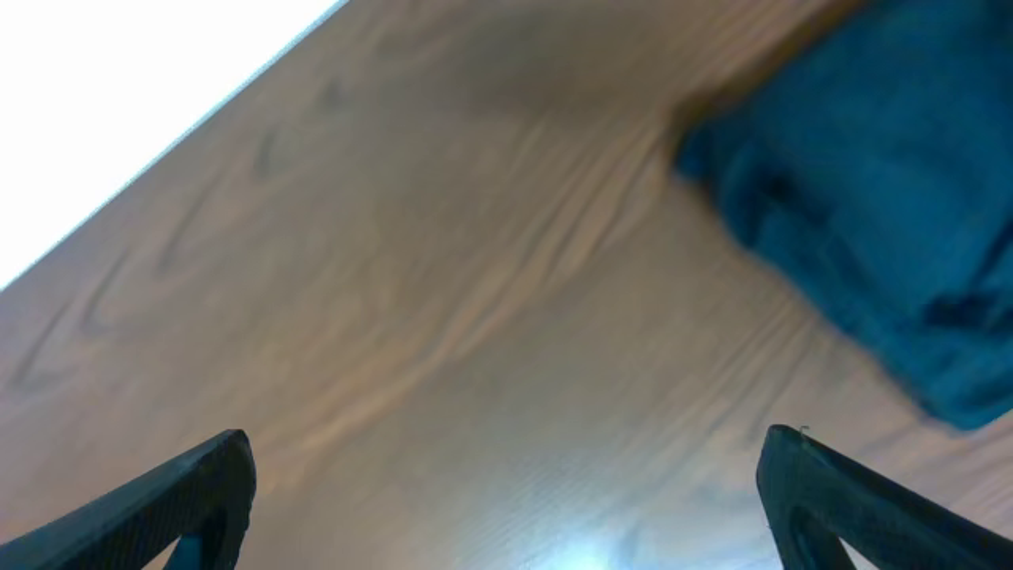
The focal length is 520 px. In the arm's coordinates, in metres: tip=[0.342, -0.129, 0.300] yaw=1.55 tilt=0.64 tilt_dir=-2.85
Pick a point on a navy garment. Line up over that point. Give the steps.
Navy garment: at (852, 165)
Going straight down, the gripper lands at: (593, 397)
Offset right in the picture ≈ 0.180 m
Offset up in the picture ≈ 0.159 m
Picture right, in the arm's axes = (cos(yaw), sin(yaw)) = (cos(1.55), sin(1.55)) = (0.021, 1.000)
Picture up, in the arm's axes = (-sin(yaw), cos(yaw)) = (-1.000, 0.021)
Move = offset right · picture right + offset up · picture up = 0.180 · (0.021, 1.000) + 0.159 · (-1.000, 0.021) = (-0.155, 0.183) m
New position = tip + move = (0.342, -0.129) + (-0.155, 0.183) = (0.187, 0.054) m
Length of the move = √((-0.155)² + 0.183²) = 0.240 m
Lined up already (within 0.02 m)? 0.240 ≥ 0.02, so no
